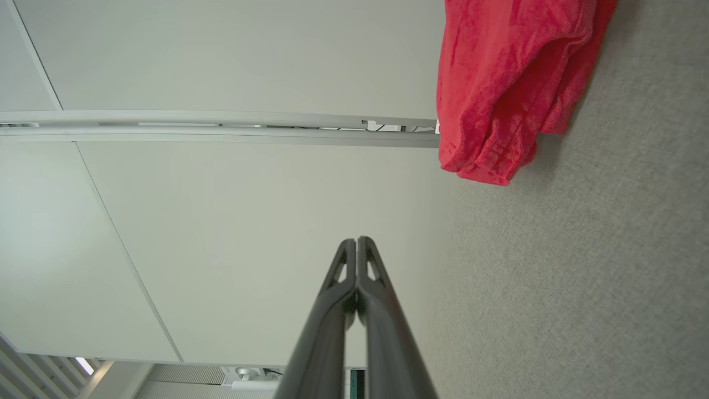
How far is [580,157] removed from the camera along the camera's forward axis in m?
0.16

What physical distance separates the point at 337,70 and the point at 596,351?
601 millimetres

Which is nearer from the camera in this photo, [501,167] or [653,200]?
[653,200]

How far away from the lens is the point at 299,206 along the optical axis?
28.97 inches

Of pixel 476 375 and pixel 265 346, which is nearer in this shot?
pixel 476 375

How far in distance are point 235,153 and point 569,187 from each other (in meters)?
0.67

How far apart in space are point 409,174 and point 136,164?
27.51 inches

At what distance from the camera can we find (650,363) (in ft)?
0.37

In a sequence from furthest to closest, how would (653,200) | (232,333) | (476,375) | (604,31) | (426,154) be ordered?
(232,333) → (426,154) → (476,375) → (604,31) → (653,200)

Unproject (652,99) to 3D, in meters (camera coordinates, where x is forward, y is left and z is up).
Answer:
(0.117, -0.137, 0.045)

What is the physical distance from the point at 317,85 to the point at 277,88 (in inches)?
3.47

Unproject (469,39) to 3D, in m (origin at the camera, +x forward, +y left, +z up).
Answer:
(0.187, -0.081, 0.111)

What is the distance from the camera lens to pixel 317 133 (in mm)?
649

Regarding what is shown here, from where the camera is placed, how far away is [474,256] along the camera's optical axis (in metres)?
0.30

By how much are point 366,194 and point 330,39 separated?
370 mm

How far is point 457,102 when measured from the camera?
20.4cm

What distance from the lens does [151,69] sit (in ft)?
1.89

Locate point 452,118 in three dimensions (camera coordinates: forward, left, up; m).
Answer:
(0.213, -0.077, 0.063)

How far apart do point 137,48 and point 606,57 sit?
76.6cm

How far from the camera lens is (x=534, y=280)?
0.20 m

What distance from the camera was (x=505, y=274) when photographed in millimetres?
238

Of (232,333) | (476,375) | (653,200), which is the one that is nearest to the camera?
(653,200)

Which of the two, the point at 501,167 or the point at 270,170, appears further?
the point at 270,170
